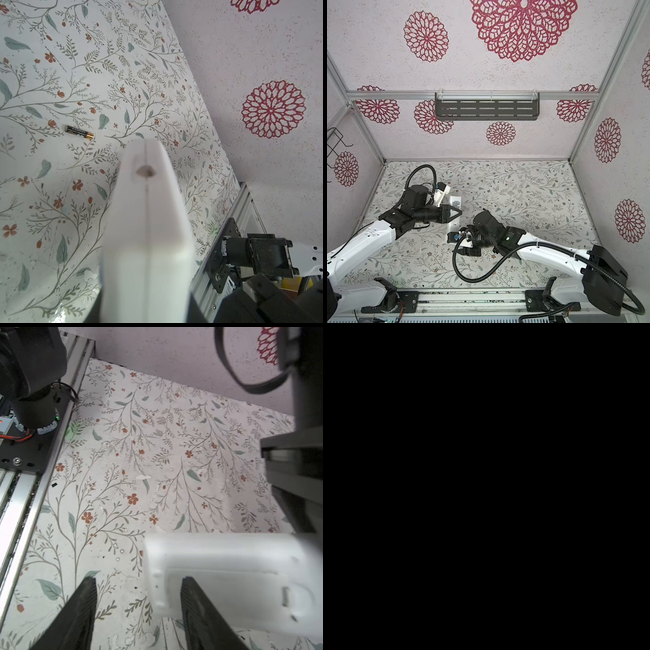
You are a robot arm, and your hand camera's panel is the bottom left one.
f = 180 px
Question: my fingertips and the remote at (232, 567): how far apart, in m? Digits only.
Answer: 0.050

